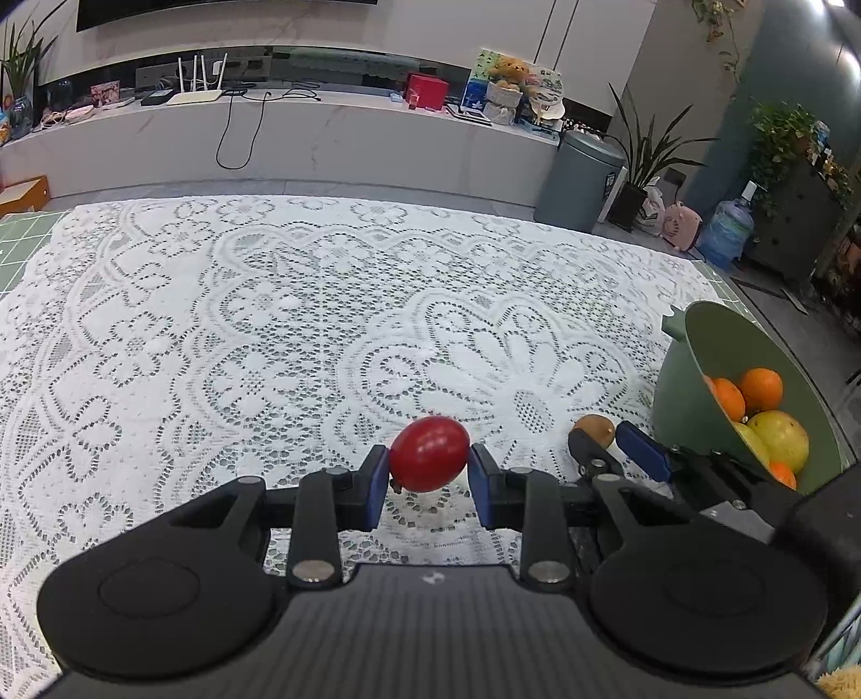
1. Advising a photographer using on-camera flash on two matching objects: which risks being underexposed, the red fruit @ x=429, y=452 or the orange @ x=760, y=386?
the orange
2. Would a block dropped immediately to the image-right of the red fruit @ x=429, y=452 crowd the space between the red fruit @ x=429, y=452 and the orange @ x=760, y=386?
yes
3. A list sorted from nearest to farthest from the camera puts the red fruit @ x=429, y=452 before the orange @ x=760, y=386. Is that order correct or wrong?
correct
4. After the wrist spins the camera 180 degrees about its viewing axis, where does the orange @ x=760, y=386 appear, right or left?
left
